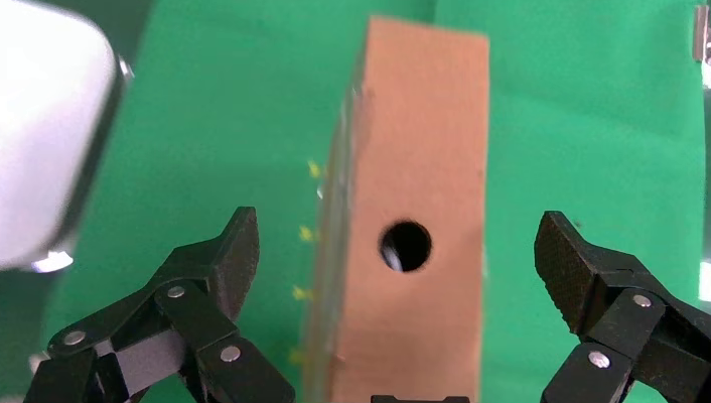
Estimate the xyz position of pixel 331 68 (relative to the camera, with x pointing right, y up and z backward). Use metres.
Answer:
(-0.023, 0.131, -0.432)

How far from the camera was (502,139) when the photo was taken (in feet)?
1.46

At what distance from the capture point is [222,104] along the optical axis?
41.3 cm

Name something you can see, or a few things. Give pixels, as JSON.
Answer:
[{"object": "box", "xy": [416, 204]}]

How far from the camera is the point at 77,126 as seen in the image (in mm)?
407

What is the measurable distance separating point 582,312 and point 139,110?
1.325ft

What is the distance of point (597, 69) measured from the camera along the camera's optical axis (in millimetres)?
469

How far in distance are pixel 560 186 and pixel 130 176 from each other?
412 mm

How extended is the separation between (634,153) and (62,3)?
600 mm

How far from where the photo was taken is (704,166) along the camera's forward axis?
459mm

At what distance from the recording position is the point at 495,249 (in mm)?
424

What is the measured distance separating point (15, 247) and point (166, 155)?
0.15 metres

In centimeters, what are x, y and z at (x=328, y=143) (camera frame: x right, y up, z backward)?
(-2.5, 5.5, -41.6)

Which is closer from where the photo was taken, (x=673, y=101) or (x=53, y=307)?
(x=53, y=307)

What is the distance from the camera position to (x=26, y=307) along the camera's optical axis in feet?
1.27

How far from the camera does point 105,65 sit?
420 millimetres

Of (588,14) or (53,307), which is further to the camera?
(588,14)
